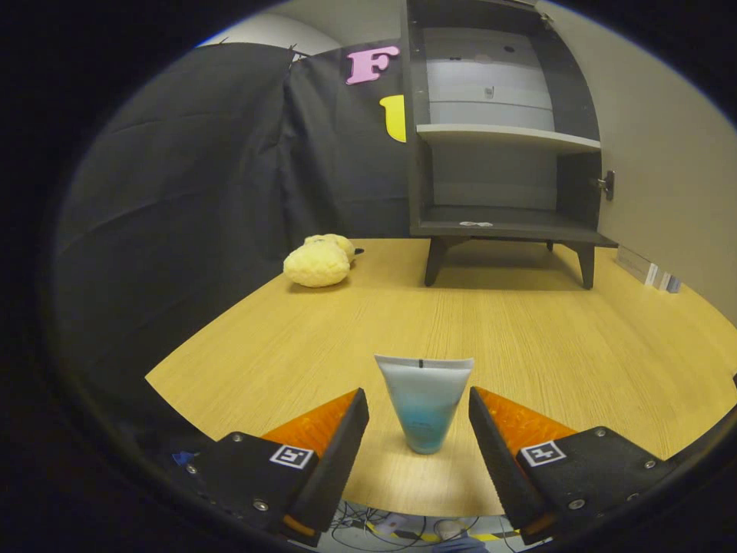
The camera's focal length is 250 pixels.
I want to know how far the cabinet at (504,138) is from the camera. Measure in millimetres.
316 millimetres
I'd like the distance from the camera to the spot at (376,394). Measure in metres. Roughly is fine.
0.23 metres
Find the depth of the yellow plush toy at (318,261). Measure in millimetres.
462 millimetres
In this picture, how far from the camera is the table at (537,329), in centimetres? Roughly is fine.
28 centimetres
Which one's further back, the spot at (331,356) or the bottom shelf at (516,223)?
the bottom shelf at (516,223)
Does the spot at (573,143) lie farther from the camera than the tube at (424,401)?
yes
